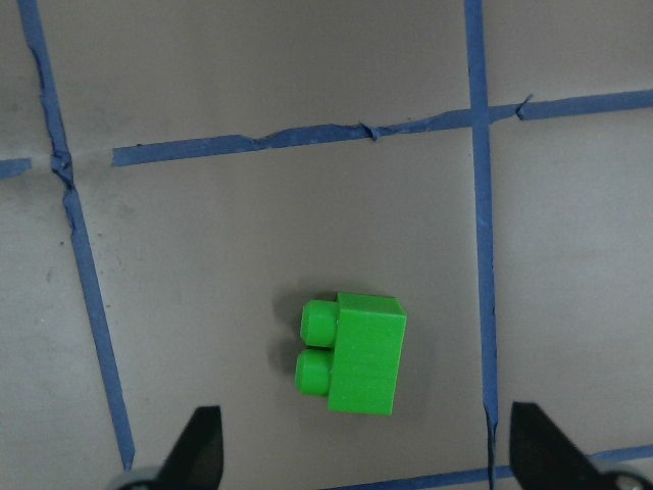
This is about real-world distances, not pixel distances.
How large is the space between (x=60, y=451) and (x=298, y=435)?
154 millimetres

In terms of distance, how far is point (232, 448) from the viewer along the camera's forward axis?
0.310 m

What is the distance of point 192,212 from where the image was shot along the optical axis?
274 millimetres

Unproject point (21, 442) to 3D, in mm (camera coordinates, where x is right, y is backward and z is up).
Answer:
(-198, -304, -127)

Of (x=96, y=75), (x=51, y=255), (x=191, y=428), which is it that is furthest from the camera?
(x=51, y=255)

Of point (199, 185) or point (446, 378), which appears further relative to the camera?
point (446, 378)

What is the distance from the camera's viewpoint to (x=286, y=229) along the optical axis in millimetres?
278

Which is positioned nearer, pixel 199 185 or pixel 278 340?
pixel 199 185

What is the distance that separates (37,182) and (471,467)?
0.324 m

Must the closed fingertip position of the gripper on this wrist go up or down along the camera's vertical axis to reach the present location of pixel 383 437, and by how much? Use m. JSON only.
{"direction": "down", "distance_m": 0.069}

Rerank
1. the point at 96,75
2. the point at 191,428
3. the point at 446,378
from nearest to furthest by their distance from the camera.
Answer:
the point at 191,428, the point at 96,75, the point at 446,378

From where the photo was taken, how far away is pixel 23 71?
0.834 feet

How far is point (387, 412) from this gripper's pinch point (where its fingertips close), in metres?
0.116

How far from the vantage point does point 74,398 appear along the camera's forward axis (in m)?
0.298

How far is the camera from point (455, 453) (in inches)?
12.46

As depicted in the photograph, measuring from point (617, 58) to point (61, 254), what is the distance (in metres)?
0.337

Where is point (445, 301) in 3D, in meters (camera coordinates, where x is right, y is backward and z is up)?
(0.072, -0.292, -0.035)

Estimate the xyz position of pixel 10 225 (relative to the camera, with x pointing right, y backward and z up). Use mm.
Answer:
(-183, -272, 12)

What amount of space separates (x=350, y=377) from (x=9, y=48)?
0.255m

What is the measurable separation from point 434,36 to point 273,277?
0.163 metres

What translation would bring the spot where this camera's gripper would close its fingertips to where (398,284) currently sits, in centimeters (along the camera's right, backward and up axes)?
(3.1, -12.8, 3.4)

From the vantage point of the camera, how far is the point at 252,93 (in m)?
0.261

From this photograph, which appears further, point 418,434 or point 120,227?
point 418,434

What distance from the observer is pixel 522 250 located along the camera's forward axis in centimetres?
28.7

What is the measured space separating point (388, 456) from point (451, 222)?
0.161m

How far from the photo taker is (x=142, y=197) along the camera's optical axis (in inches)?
10.69

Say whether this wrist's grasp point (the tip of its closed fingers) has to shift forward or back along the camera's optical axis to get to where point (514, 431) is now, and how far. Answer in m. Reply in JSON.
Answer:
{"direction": "back", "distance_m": 0.018}
